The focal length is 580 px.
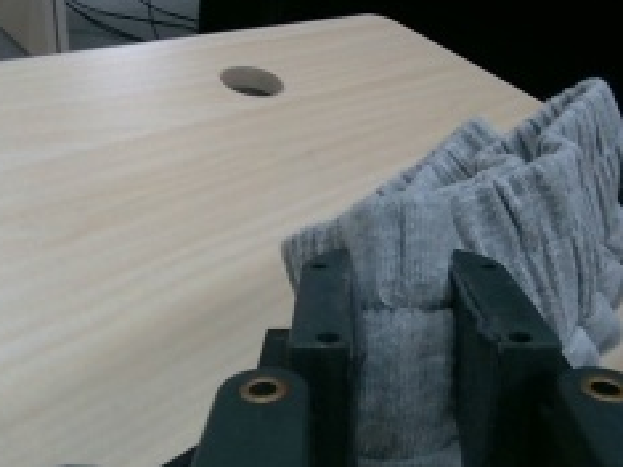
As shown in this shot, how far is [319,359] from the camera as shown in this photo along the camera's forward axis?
0.078 metres

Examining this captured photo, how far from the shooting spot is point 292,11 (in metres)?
1.432

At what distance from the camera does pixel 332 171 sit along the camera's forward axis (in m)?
0.385

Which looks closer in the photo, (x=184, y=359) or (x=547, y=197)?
(x=547, y=197)

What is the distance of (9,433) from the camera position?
0.696ft

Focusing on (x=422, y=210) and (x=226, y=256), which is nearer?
(x=422, y=210)

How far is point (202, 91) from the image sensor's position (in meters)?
0.432

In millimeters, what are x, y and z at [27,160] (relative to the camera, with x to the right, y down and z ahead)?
(-156, -40, 331)

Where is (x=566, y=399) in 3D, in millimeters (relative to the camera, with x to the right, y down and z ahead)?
(31, 20, 67)

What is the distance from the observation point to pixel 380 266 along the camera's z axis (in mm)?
116

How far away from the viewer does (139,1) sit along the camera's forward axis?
2.035 m

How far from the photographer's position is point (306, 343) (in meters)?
0.079

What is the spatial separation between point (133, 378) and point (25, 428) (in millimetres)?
42

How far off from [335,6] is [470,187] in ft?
4.295

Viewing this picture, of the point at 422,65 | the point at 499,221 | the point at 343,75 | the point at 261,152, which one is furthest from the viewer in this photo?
the point at 422,65

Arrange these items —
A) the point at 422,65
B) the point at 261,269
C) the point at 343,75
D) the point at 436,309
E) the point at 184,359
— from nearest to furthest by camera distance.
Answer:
the point at 436,309
the point at 184,359
the point at 261,269
the point at 343,75
the point at 422,65

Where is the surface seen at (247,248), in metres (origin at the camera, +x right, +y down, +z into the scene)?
(-0.033, 0.008, 0.312)

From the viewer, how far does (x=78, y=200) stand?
314mm

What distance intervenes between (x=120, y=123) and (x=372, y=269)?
30.2cm

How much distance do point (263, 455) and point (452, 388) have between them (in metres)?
0.054

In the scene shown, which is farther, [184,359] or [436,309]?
[184,359]

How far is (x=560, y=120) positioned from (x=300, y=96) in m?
0.309

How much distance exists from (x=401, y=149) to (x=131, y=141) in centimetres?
18.9
